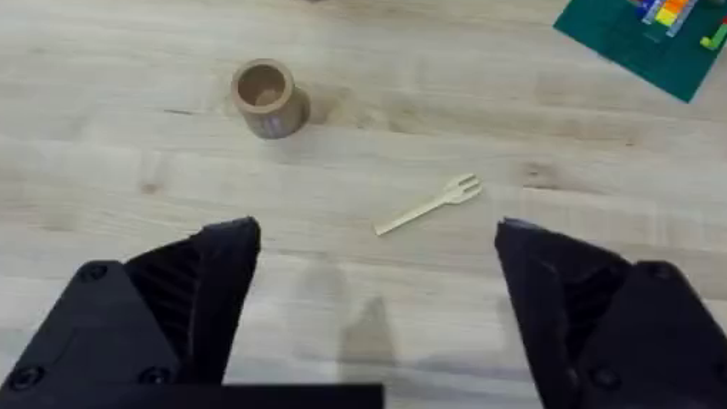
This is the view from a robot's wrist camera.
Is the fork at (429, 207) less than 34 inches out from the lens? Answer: Yes.
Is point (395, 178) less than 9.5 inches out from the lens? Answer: No.
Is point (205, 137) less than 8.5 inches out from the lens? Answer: No.
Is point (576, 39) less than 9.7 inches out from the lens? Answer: No.
